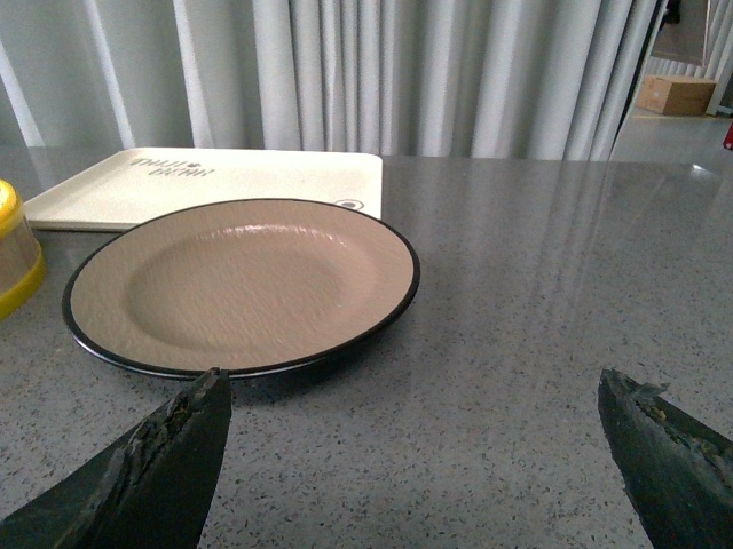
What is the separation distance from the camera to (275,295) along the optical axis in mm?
328

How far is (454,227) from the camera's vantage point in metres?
0.490

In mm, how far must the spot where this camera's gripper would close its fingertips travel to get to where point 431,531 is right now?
133

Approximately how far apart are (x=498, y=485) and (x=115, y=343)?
20.5 cm

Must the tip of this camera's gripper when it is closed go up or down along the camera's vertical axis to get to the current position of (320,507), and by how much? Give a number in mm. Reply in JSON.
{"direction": "down", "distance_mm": 81}

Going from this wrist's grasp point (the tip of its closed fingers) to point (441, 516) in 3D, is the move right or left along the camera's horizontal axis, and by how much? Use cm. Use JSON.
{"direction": "right", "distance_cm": 2.6}

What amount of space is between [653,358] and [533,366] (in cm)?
8.7

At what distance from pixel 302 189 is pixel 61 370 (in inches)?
13.50

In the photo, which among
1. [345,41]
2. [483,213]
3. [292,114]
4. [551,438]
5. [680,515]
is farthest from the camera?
[292,114]

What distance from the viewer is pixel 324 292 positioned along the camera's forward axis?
32.9 centimetres

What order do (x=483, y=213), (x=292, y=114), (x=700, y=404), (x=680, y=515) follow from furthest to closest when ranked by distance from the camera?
(x=292, y=114), (x=483, y=213), (x=700, y=404), (x=680, y=515)

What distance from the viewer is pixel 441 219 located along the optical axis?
0.509 metres

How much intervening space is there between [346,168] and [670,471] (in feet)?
1.917

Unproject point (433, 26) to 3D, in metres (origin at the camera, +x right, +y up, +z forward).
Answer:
(0.093, 0.357, 0.636)

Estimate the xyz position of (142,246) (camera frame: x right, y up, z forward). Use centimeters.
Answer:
(-16.3, 2.5, 32.9)

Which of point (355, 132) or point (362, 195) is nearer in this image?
point (362, 195)

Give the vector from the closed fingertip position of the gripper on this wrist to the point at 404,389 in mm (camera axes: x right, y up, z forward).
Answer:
(15, -43, 174)

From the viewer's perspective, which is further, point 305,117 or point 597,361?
point 305,117

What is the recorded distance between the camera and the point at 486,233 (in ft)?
1.564

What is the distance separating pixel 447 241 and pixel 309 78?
0.367 meters

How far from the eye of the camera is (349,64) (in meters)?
0.653

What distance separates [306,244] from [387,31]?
411 mm

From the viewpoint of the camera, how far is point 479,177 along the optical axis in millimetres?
637

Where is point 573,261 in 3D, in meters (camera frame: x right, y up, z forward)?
(0.193, 0.018, 0.426)

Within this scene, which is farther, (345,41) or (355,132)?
(355,132)

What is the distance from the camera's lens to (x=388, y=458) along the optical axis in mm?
231

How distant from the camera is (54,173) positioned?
2.039ft
